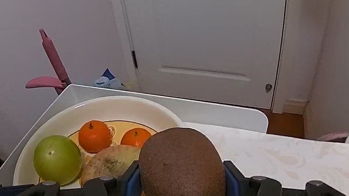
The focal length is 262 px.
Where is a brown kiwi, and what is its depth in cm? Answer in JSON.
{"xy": [182, 176], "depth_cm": 11.2}
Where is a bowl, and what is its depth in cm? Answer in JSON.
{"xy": [149, 108], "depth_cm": 31.6}
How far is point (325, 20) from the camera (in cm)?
98.2
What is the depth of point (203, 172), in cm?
11.4
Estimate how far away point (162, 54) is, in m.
1.374
